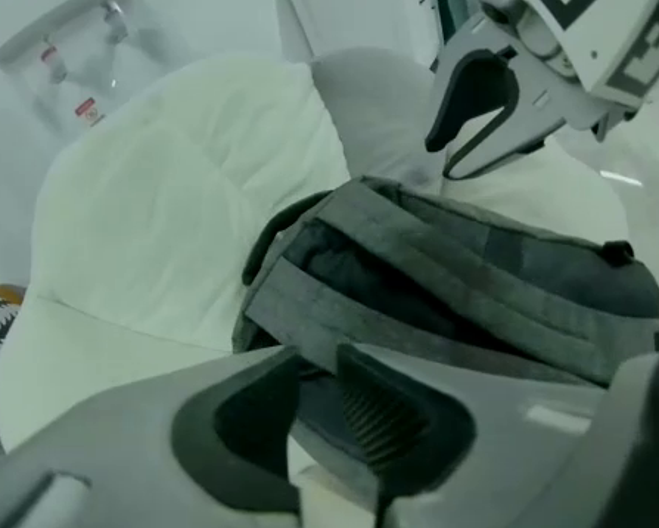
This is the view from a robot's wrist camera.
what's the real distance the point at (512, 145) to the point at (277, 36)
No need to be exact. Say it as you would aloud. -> one hundred centimetres
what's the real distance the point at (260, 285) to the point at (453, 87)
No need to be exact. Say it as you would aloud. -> twenty-four centimetres
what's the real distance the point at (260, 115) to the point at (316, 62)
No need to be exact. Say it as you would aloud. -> sixteen centimetres
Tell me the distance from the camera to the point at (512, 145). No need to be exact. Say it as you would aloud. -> ten centimetres
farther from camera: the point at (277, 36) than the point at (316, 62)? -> yes
